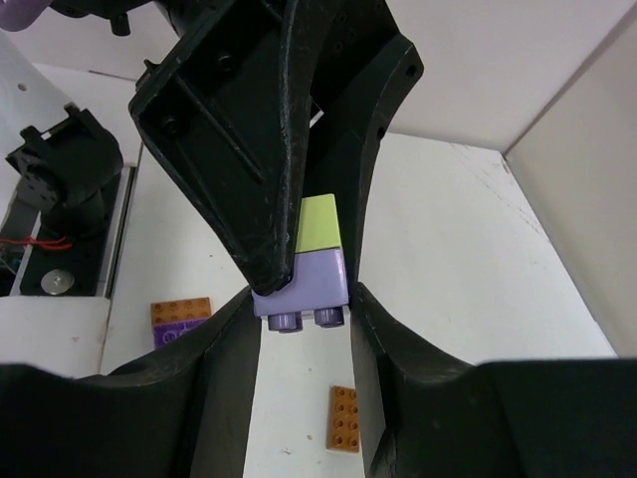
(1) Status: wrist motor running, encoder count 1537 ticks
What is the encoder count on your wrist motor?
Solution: 1537 ticks
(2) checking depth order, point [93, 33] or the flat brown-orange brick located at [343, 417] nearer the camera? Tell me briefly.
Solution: The flat brown-orange brick located at [343, 417] is closer.
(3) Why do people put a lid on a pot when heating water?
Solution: A lid keeps the heat in, so the water boils sooner.
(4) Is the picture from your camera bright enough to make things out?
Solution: Yes, the scene is well lit and most things are easy to make out.
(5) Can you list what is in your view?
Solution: I can see black gripper fingers, another black robot gripper, some small toy bricks in purple, yellow-green and brown-orange, and part of a white robot arm with red wires.
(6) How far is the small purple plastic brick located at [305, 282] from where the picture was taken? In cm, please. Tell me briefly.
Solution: I'd say 13.1cm.
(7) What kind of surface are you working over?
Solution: A plain white tabletop
